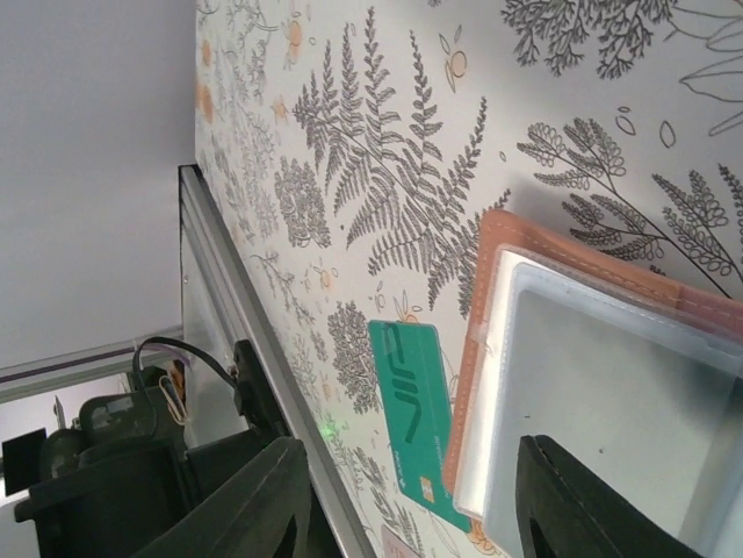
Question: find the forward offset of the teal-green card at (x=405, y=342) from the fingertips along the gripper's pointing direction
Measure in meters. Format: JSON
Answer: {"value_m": 0.108}

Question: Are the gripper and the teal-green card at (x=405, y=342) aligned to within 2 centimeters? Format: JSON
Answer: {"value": false}

